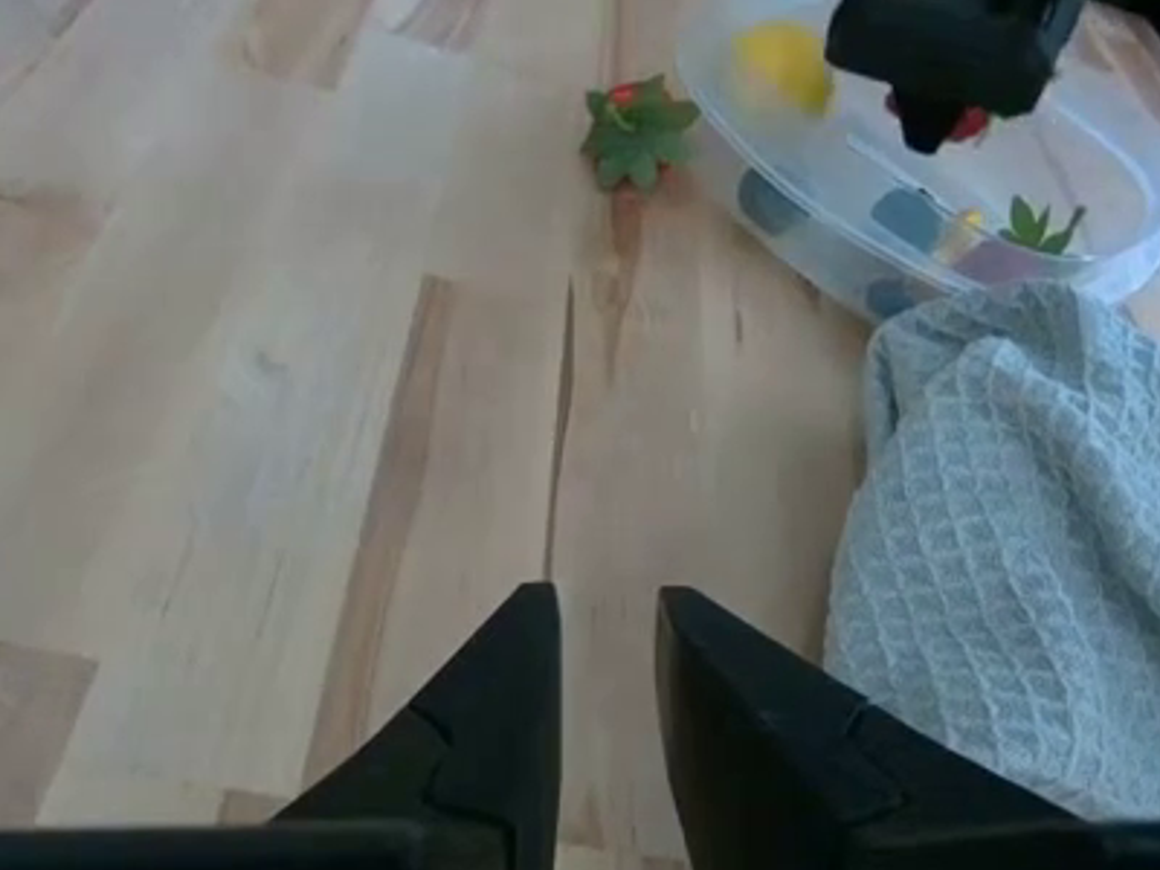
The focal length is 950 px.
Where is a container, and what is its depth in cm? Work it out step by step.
Location: (851, 204)
Opposite edges: (679, 50), (1150, 275)
Size in the image = √((1150 − 679)² + (275 − 50)²) = 522 px
Physical size ≈ 16.5 cm
Depth = focal length × physical size / size in the image = 950 × 16.5 / 522 = 30.0 cm
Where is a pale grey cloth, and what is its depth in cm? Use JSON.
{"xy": [1129, 613], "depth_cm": 19.4}
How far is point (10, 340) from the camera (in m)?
0.225
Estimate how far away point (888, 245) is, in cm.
27.7
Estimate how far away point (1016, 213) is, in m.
0.318
